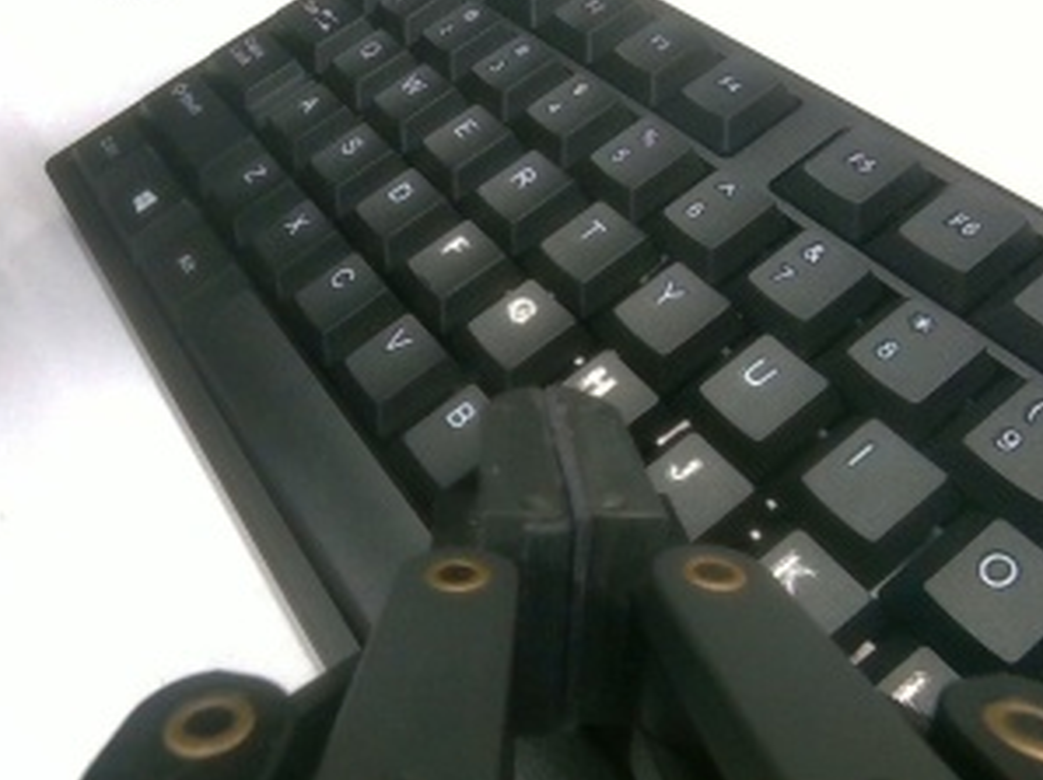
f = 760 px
**Question:** If the robot finishes with the key seen at (768,400) and moves on to the space bar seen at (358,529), is its sideways motion in the image to the right or left?
**Answer:** left

**Question:** If the photo were cut along a vertical line running between the space bar and the key seen at (768,400), which piece would hold the space bar, the left or right one?
**Answer:** left

**Question:** If the picture were flipped upside down, would the space bar be below the key seen at (768,400)?
**Answer:** no

**Question:** If you crop this photo a little at a time from the top edge, which of the key seen at (768,400) or the space bar gets cut off first?
**Answer:** the key

